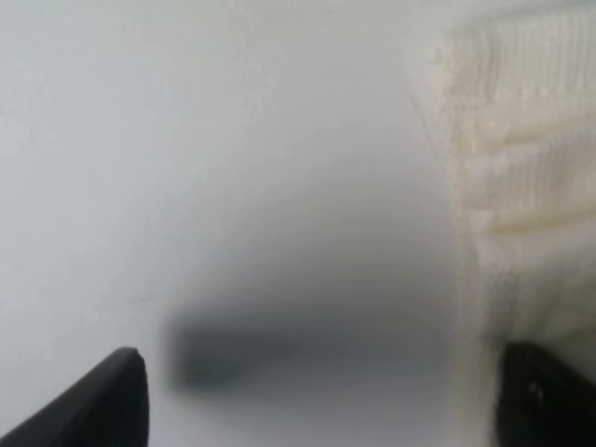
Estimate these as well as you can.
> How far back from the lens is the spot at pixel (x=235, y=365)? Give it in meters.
0.123m
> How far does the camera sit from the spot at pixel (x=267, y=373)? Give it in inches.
4.8in
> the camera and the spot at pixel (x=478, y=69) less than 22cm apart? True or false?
true
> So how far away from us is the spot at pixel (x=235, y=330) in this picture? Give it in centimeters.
12.0cm
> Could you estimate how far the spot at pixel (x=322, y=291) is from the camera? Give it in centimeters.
11.5cm
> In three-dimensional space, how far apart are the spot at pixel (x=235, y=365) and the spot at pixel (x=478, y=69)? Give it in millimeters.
77mm
